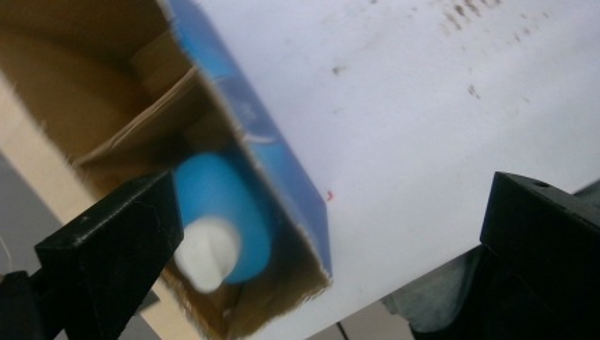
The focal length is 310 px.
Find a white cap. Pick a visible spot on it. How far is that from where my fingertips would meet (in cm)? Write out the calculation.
Where the fingertips would meet: pixel (326, 190), depth ≈ 11.4 cm
White cap: pixel (207, 254), depth ≈ 15.0 cm
Forward = object depth − fingertip depth = 15.0 − 11.4 = 3.6 cm
Right of the fingertips ≈ -5.5 cm
Down from the fingertips ≈ 3.3 cm
Total distance = √(forward² + right² + down²) = √(3.6² + (-5.5)² + 3.3²) = 7.4 cm
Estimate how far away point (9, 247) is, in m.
0.44
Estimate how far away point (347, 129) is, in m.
0.33
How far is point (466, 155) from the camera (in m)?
0.34
